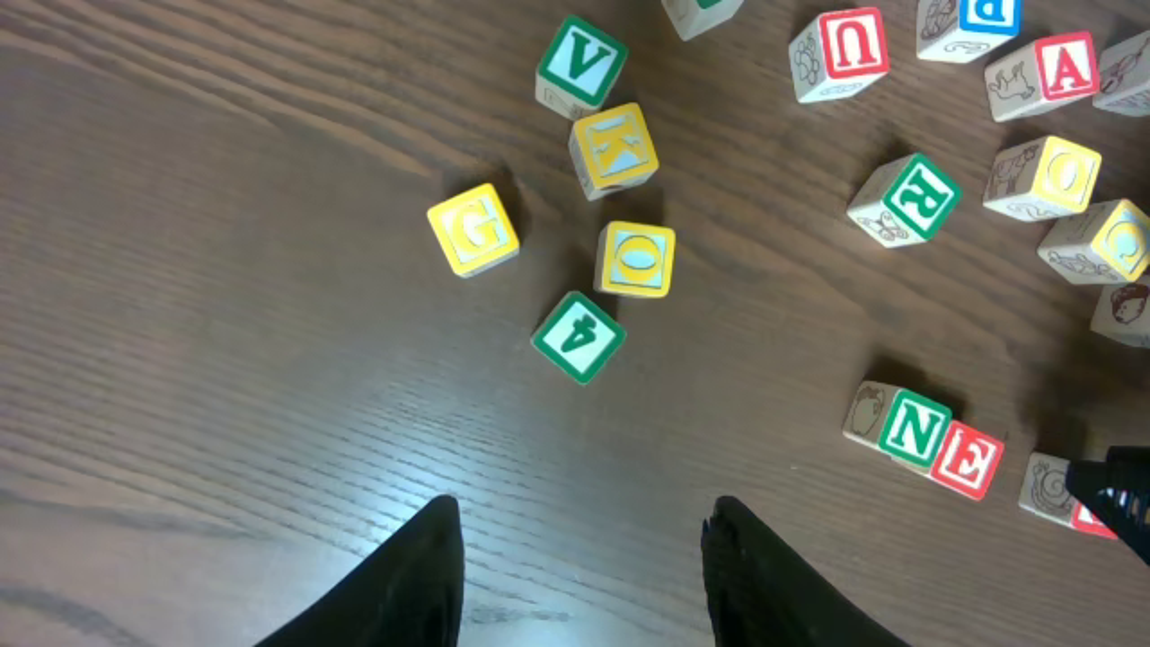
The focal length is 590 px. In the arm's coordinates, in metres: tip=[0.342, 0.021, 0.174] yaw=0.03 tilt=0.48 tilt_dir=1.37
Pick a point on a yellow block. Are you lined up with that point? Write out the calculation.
Yellow block: pixel (473, 227)
Where the gripper would land: (531, 397)
Error right in the picture ≈ -0.026 m
Error up in the picture ≈ 0.075 m
Picture right, in the arm's axes = (cos(yaw), sin(yaw)) = (cos(0.03), sin(0.03)) = (1.000, 0.030)
Picture up, in the arm's axes = (-sin(yaw), cos(yaw)) = (-0.030, 1.000)
Move = error right × picture right + error up × picture up = -0.026 × (1.000, 0.030) + 0.075 × (-0.030, 1.000) = (-0.028, 0.074) m
New position = tip + move = (0.342, 0.021) + (-0.028, 0.074) = (0.314, 0.095) m
Distance to move = √((-0.028)² + 0.074²) = 0.079 m
Lined up (within 0.02 m)? 0.079 ≥ 0.02, so no
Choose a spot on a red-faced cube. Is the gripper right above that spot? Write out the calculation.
Red-faced cube: pixel (964, 468)
Where the gripper would land: (531, 397)
Error right in the picture ≈ 0.198 m
Error up in the picture ≈ -0.030 m
Picture right, in the arm's axes = (cos(yaw), sin(yaw)) = (cos(0.03), sin(0.03)) = (1.000, 0.030)
Picture up, in the arm's axes = (-sin(yaw), cos(yaw)) = (-0.030, 1.000)
Move = error right × picture right + error up × picture up = 0.198 × (1.000, 0.030) + (-0.030) × (-0.030, 1.000) = (0.199, -0.024) m
New position = tip + move = (0.342, 0.021) + (0.199, -0.024) = (0.541, -0.003) m
Distance to move = √(0.199² + (-0.024)²) = 0.200 m
Lined up (within 0.02 m)? 0.200 ≥ 0.02, so no
